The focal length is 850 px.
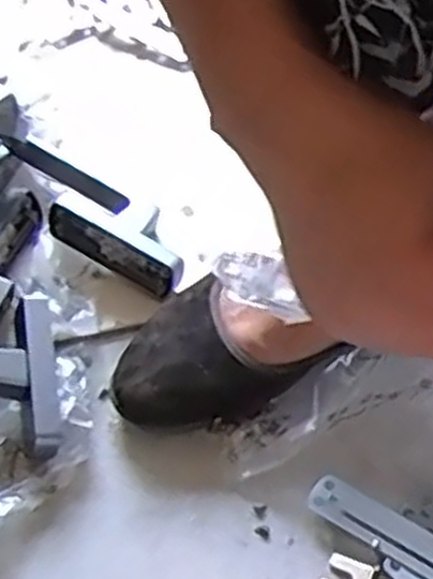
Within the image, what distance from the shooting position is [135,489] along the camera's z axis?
1.618ft

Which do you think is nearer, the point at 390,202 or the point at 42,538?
the point at 390,202

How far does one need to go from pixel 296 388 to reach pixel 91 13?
448 mm

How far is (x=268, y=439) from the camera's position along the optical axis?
1.652ft

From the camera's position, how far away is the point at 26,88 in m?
0.725

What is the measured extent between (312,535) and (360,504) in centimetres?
3.3

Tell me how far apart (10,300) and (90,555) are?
18.1cm

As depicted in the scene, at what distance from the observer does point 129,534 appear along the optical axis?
1.557 feet

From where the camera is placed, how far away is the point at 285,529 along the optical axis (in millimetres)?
476

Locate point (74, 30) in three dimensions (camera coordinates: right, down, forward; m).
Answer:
(-0.130, -0.239, 0.796)

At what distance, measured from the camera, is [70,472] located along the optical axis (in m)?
0.501

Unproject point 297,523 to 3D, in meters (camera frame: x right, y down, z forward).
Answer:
(0.046, 0.132, 0.477)

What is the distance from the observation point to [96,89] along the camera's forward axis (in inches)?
29.41

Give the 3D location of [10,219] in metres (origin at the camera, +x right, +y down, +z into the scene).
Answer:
(-0.143, -0.049, 0.600)

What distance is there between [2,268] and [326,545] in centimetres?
29.4

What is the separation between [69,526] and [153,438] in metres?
0.071

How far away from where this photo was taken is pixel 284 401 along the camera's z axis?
1.697ft

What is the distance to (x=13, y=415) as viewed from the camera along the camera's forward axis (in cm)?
53.4

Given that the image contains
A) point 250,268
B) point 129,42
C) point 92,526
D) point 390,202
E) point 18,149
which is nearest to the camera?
point 390,202

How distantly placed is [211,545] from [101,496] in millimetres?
71

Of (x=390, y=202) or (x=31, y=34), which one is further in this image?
(x=31, y=34)

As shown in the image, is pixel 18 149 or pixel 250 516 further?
pixel 18 149

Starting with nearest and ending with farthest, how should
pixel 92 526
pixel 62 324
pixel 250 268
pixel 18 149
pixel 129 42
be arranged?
pixel 250 268 < pixel 92 526 < pixel 62 324 < pixel 18 149 < pixel 129 42
